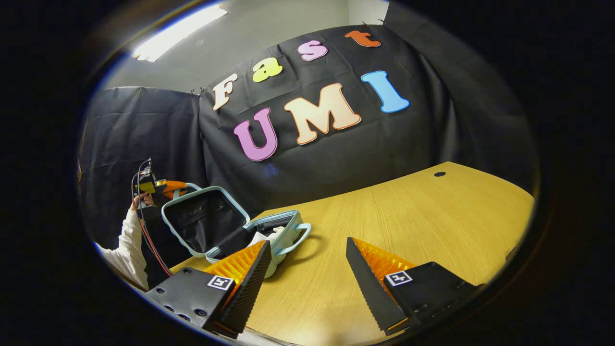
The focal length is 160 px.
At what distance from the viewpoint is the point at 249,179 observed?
3.315 feet

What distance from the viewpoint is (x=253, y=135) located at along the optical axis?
37.10 inches

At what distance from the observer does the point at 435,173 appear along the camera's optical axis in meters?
0.523

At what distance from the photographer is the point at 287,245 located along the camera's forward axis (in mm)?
353

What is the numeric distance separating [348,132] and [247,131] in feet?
2.153

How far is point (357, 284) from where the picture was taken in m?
0.189

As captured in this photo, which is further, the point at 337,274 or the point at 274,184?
the point at 274,184

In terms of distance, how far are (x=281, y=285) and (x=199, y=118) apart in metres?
1.523

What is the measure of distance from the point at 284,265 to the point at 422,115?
94.9 cm

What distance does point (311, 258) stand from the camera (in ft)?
1.056

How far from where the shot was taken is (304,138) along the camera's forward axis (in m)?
0.834

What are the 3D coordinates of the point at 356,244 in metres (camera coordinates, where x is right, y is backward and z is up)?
(0.046, -0.125, -0.071)

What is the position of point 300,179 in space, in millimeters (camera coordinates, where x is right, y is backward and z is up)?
(-43, -894, -18)

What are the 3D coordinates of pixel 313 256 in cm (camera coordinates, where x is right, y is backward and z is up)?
(1.6, -32.9, -21.8)

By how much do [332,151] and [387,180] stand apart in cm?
33.9

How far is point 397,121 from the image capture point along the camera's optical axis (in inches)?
25.30

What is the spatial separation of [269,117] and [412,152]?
860 millimetres

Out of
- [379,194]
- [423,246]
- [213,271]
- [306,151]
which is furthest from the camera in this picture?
[306,151]

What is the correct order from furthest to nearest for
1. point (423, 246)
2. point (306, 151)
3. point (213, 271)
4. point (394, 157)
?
point (306, 151) > point (394, 157) > point (423, 246) > point (213, 271)

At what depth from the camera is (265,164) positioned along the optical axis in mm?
951

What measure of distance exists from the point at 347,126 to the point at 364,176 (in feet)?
1.011

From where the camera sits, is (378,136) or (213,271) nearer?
(213,271)

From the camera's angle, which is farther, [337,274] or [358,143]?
[358,143]
